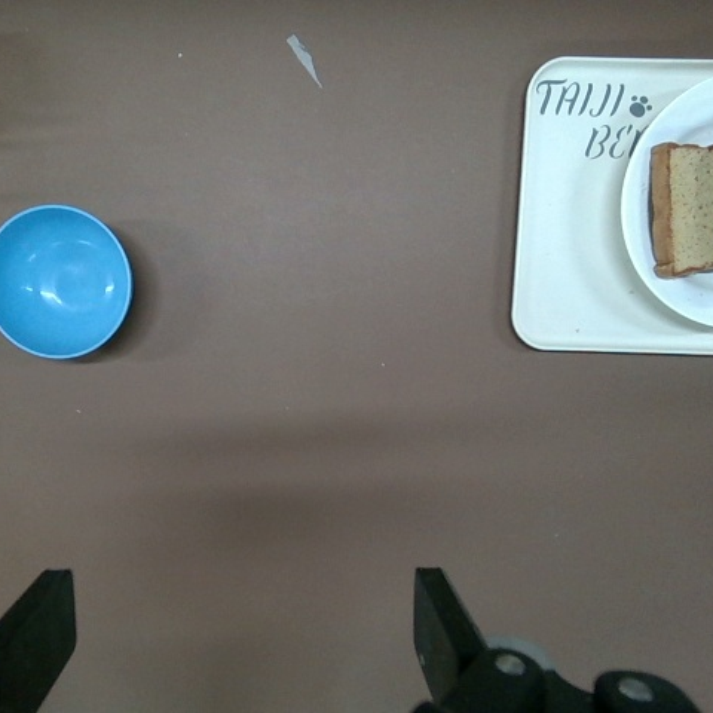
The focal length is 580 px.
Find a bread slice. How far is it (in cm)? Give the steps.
Pixel: (688, 174)
Edges: (686, 144), (703, 271)
Size in pixels = √((703 − 686)² + (271 − 144)²) = 128 px
True size ≈ 11.2 cm
Depth = focal length × true size / size in pixels = 580 × 11.2 / 128 = 50.8 cm
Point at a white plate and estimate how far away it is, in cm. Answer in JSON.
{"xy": [712, 112], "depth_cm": 51.9}
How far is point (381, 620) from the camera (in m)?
0.579
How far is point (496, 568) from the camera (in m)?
0.569
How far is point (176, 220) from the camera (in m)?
0.549
